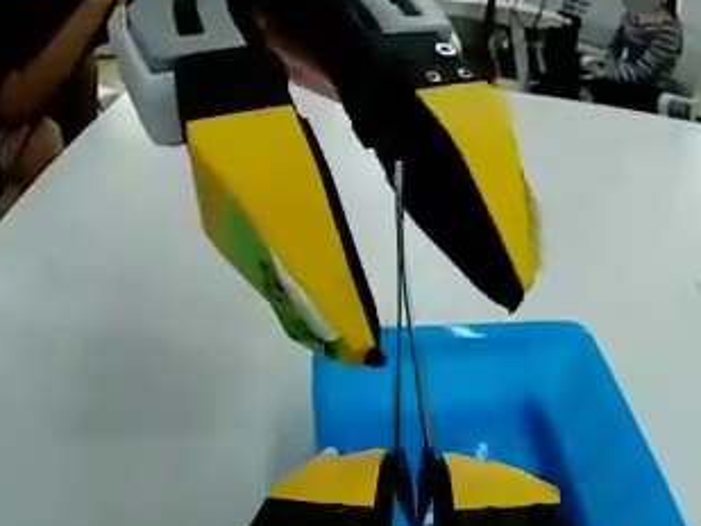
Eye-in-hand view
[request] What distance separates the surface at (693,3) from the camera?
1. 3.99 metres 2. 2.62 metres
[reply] 2
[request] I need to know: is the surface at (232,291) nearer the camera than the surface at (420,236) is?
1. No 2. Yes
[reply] 2
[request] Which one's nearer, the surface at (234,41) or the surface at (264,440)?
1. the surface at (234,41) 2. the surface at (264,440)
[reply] 1
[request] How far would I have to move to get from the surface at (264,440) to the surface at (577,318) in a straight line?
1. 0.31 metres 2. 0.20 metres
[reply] 2
